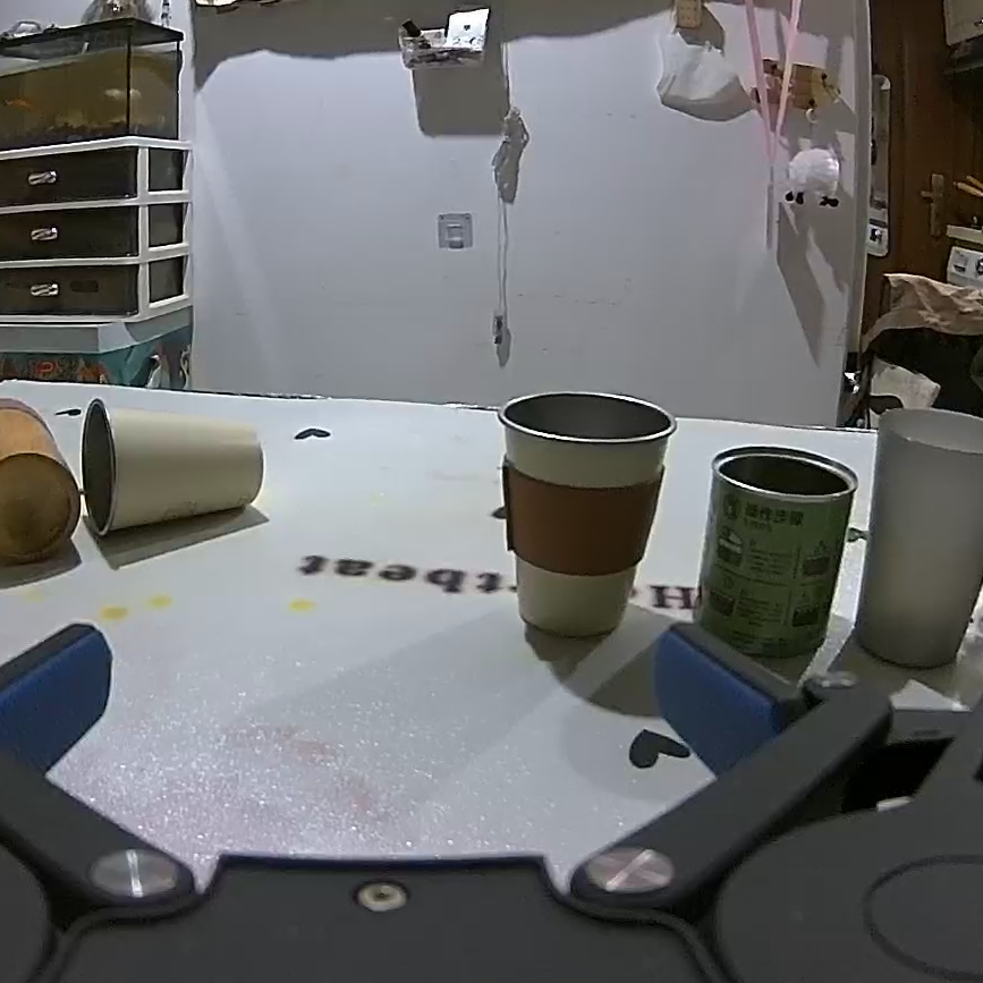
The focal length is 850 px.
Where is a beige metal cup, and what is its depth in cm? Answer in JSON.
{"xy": [170, 466], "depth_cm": 48.9}
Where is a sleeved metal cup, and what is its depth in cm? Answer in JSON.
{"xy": [584, 528], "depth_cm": 36.6}
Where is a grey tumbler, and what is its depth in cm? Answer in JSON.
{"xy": [933, 537], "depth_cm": 31.7}
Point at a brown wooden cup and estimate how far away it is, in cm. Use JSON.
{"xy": [17, 483], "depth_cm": 44.4}
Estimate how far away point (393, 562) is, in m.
0.470
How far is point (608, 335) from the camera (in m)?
1.317
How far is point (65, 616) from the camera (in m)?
0.400
